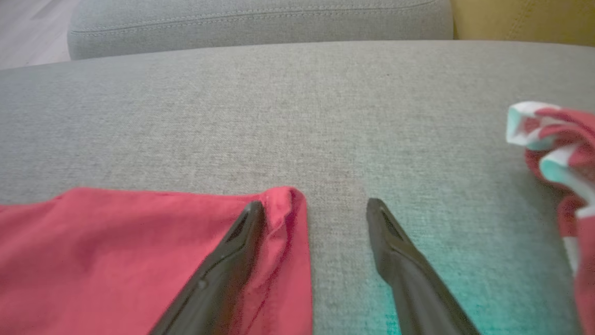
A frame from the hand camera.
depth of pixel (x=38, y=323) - 8cm
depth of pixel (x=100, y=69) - 20cm
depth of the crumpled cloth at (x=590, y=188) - 6cm
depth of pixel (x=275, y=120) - 14cm
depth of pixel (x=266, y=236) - 9cm
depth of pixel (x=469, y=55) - 18cm
